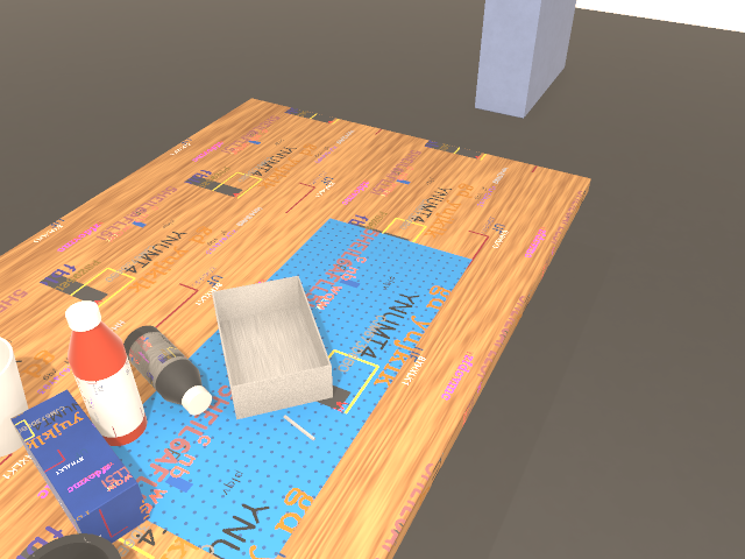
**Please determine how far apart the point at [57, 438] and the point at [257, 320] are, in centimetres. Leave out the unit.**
29.0

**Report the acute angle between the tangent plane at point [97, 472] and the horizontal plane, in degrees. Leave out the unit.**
0

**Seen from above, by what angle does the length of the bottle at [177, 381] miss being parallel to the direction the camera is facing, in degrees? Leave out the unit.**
43

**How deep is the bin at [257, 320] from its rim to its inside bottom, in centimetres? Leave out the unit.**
5.0

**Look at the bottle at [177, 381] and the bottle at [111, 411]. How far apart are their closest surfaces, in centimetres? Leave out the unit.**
2.1

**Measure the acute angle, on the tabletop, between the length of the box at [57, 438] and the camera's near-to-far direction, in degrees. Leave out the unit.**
42

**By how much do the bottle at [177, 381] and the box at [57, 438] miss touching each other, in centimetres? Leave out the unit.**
8.0

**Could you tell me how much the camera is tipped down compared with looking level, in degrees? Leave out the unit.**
39

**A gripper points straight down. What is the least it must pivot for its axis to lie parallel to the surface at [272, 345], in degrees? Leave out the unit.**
90

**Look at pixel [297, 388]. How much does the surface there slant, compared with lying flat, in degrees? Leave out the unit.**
90

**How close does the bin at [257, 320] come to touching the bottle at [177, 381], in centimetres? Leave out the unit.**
2.2

